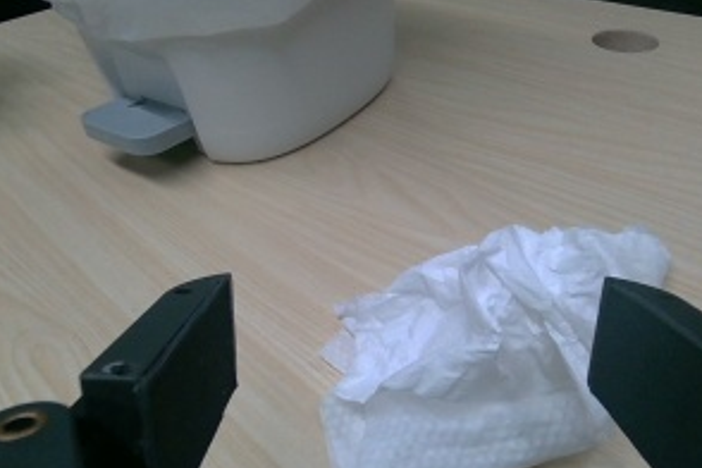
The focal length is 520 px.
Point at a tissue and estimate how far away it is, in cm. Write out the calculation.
Position in the image: (490, 340)
Edges: (466, 246), (529, 466)
Size in the image = √((529 − 466)² + (466 − 246)²) = 229 px
Physical size ≈ 7.2 cm
Depth = focal length × physical size ÷ size in the image = 520 × 7.2 ÷ 229 = 16.3 cm
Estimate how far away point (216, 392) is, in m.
0.087
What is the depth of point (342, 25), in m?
0.293
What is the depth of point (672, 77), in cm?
35.6
